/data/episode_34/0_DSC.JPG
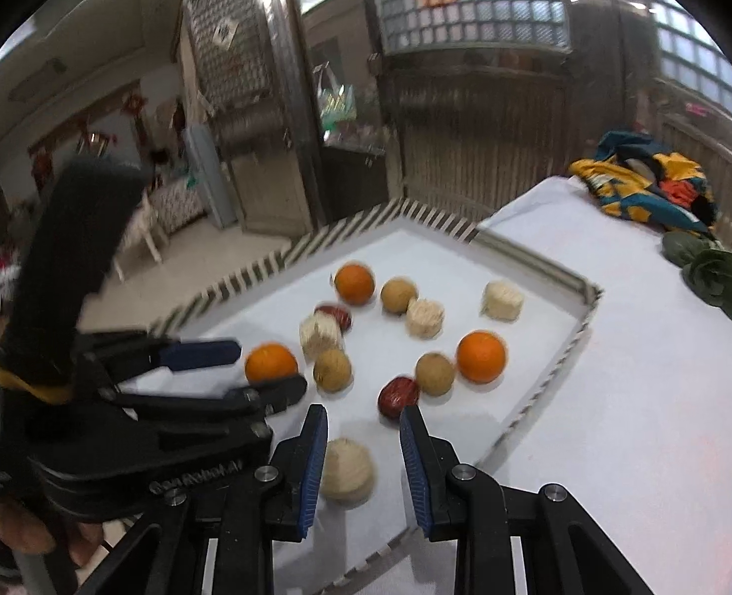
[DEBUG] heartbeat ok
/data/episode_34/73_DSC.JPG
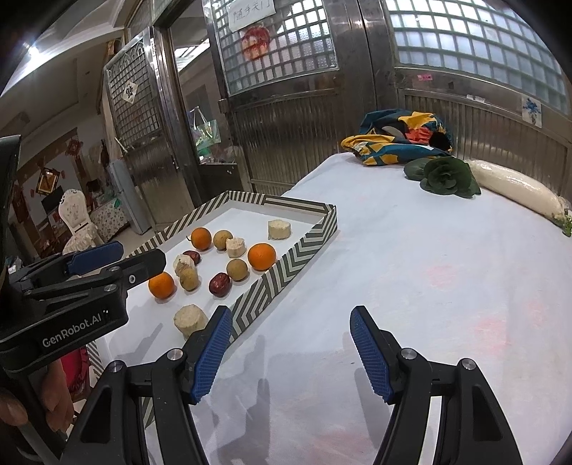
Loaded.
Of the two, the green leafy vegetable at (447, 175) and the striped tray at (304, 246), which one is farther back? green leafy vegetable
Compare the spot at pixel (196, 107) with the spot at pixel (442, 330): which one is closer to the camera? spot at pixel (442, 330)
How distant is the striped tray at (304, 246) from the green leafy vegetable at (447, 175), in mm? 359
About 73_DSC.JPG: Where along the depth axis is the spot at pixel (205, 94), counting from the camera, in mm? 1349
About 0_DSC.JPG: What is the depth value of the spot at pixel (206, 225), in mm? 2746
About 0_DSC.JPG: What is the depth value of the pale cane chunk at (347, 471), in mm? 123
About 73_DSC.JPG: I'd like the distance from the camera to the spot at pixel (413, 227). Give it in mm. 274
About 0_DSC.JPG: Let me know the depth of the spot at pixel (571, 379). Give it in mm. 168
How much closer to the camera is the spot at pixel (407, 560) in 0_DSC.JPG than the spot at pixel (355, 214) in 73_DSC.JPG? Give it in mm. 222
